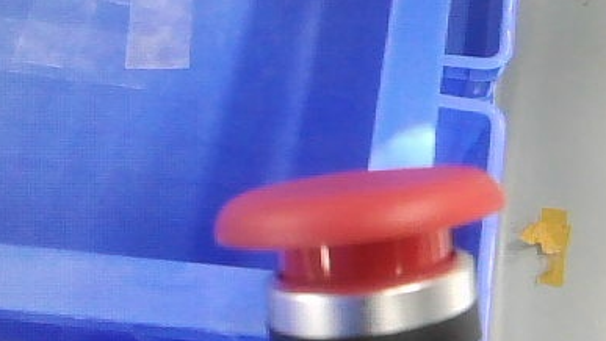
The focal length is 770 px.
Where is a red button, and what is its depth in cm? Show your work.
Location: (354, 229)
Edges: (225, 243), (482, 216)
Size in the image = sqrt((482 - 225)^2 + (243 - 216)^2) = 258 px
Real size: about 3.3 cm
Depth = focal length * real size / size in the image = 770 * 3.3 / 258 = 9.8 cm
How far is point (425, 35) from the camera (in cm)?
19.5
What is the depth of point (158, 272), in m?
0.17
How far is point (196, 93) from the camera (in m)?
0.37
